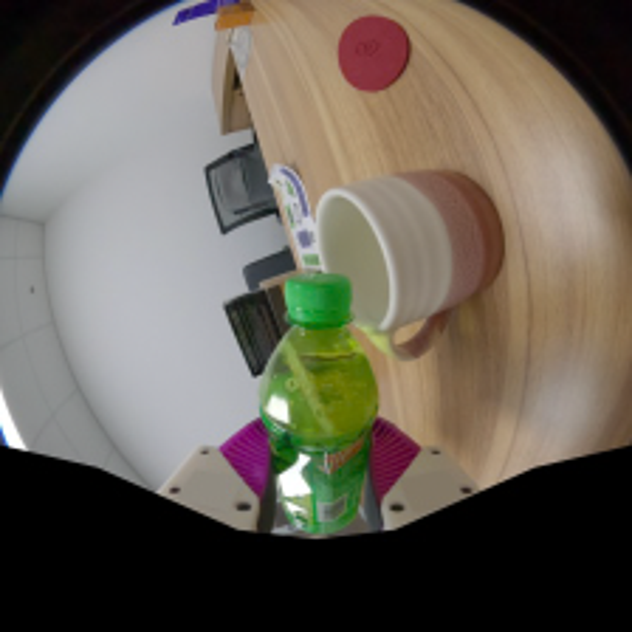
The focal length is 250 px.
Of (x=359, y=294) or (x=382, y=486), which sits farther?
(x=359, y=294)

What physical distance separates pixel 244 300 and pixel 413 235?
317 millimetres

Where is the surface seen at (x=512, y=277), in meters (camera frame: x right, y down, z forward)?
(0.111, -0.021, 0.106)

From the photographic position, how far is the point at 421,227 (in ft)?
0.303

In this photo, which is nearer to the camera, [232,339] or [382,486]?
[382,486]

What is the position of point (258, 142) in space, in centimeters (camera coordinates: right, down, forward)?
(-28.7, -83.3, 95.1)

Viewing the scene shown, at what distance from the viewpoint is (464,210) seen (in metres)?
0.097

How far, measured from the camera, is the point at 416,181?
0.333 ft

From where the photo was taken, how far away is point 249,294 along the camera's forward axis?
371 millimetres

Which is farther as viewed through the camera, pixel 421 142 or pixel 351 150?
pixel 351 150

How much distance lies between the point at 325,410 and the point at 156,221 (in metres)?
1.706

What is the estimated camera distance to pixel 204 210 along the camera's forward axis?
1.368 m

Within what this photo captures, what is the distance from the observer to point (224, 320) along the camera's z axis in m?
1.546

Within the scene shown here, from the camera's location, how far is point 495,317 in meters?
0.127

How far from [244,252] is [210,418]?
124.2cm

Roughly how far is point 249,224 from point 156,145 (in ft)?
3.307

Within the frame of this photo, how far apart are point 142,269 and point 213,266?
0.507 m

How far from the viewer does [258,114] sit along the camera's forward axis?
1.242 ft

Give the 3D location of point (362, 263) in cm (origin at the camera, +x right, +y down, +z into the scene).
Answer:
(2.8, -3.2, 15.0)

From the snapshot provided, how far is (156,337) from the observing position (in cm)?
139.9

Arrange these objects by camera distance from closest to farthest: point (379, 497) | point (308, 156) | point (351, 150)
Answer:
point (379, 497), point (351, 150), point (308, 156)

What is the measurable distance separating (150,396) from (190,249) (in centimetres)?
110.3

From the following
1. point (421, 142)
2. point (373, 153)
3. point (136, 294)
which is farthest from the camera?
point (136, 294)
